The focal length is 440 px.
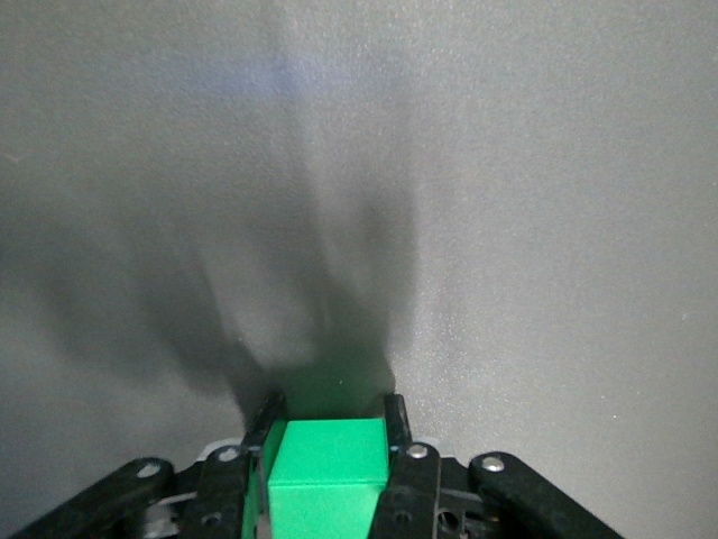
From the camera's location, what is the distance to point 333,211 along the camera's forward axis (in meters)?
0.134

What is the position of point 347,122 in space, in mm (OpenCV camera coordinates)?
(-4, -44, 126)

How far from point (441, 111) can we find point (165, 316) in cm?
10.7

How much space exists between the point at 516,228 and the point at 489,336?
0.130 feet

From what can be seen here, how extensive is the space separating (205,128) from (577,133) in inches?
4.39

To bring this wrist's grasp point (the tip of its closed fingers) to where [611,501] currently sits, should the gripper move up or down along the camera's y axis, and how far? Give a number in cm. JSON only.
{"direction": "down", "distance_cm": 3.8}

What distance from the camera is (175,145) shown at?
0.123m

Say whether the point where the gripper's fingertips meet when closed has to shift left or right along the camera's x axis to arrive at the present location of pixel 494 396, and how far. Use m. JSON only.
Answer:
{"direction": "right", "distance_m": 0.060}

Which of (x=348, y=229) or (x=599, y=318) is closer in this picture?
(x=348, y=229)

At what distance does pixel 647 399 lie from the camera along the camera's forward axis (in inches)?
6.83

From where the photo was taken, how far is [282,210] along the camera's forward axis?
0.434ft

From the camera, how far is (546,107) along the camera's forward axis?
131 millimetres

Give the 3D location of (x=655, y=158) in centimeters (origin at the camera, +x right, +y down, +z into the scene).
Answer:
(9.5, -3.7, 14.0)

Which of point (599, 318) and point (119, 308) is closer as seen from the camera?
point (119, 308)

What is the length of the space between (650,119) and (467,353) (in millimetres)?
96

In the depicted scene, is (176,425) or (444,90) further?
(176,425)

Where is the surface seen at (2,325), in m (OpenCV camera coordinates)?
(-0.112, 0.016, 0.134)

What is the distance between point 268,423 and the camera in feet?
0.454

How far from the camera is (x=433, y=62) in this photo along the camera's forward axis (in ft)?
0.403

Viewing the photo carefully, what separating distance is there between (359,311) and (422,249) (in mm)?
29

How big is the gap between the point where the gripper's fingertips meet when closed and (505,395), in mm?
67

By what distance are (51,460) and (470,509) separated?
145 mm

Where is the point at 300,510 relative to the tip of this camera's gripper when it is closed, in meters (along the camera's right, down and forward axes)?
(-0.007, 0.005, -0.042)

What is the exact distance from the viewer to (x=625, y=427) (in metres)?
0.177

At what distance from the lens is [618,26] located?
12.5 centimetres
